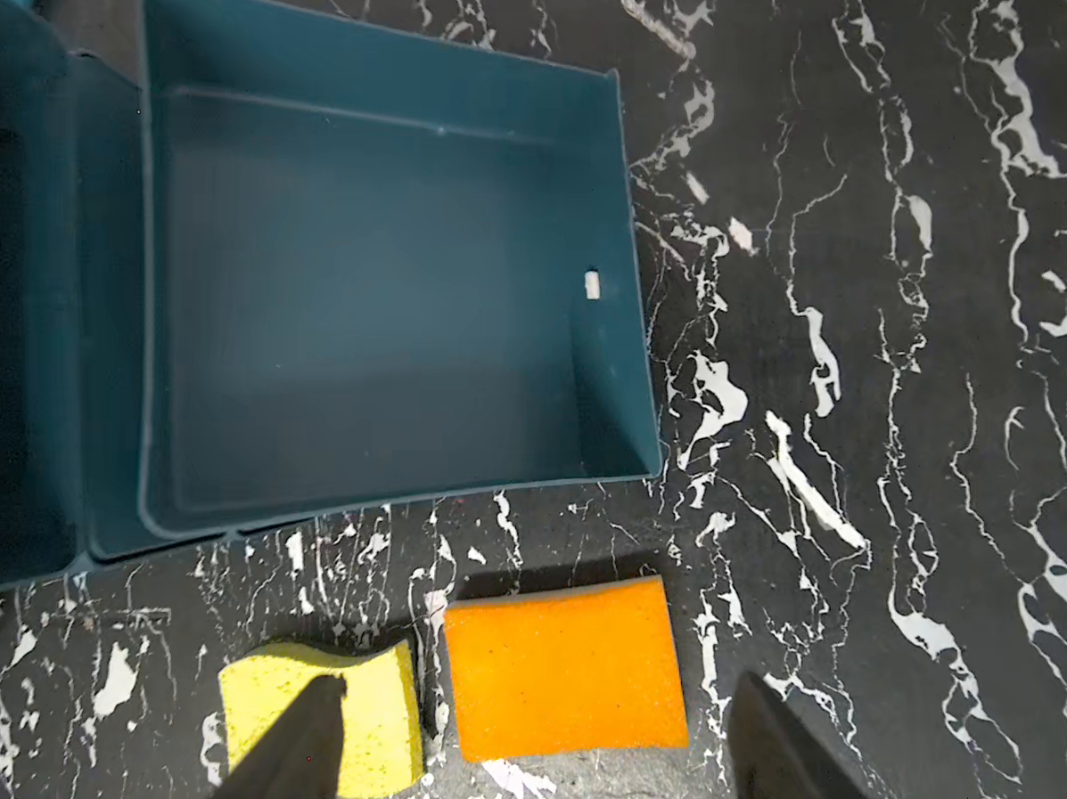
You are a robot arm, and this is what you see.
the orange sponge at pixel (563,668) depth from viewpoint	11.7 inches.
max dimension of the orange sponge at pixel (563,668)	4.5 inches.
the pulled-out teal drawer at pixel (383,267) camera depth	11.1 inches.
